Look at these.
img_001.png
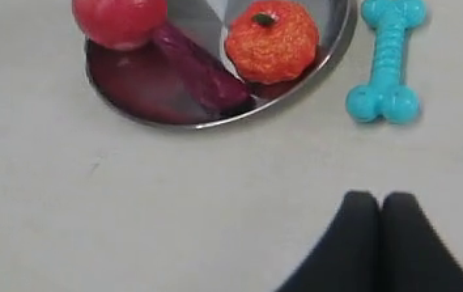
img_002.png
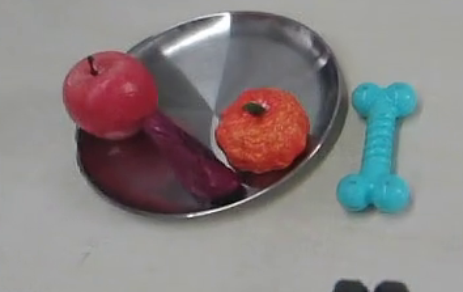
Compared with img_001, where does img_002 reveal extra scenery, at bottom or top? top
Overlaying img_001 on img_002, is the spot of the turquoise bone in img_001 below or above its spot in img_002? above
